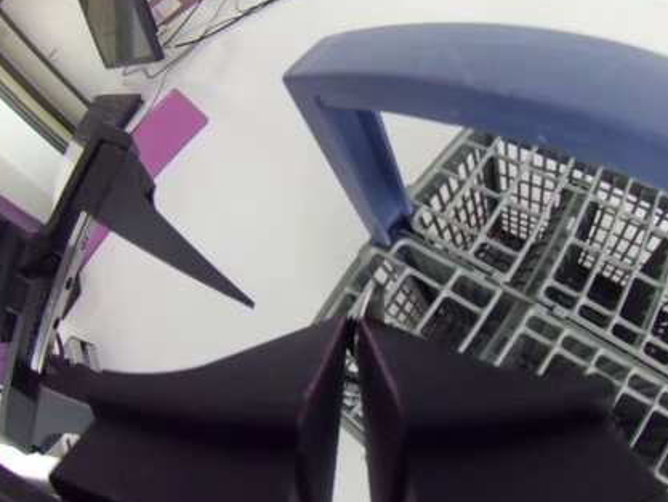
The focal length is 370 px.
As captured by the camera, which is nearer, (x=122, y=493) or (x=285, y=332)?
(x=122, y=493)

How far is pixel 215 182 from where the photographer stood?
0.421 m

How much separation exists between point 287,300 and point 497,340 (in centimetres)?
21.2

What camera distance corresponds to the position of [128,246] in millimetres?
449

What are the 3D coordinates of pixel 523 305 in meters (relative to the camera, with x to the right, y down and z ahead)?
(0.064, 0.019, 0.111)

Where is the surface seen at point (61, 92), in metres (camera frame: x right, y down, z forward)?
(-3.159, -1.721, 3.003)

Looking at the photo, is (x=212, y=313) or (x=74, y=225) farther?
(x=212, y=313)

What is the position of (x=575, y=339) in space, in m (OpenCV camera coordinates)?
(0.079, 0.031, 0.099)

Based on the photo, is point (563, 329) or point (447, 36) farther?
point (563, 329)

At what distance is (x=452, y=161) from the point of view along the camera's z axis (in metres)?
0.150

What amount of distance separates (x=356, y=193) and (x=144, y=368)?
34.1cm

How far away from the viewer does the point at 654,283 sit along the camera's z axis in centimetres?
9.1

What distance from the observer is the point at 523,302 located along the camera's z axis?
0.111 meters

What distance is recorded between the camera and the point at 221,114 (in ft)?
1.626

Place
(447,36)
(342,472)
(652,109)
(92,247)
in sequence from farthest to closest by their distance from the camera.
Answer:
1. (92,247)
2. (342,472)
3. (447,36)
4. (652,109)

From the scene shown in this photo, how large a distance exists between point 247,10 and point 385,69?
863mm

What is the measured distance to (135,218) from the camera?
0.419 ft

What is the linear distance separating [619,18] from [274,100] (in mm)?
477

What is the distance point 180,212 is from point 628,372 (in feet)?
1.494

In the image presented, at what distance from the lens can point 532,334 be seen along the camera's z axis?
4.18 inches

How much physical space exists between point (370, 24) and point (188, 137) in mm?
321

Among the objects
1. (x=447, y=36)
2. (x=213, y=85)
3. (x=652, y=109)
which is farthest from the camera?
(x=213, y=85)

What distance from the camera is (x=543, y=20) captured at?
12.83 inches
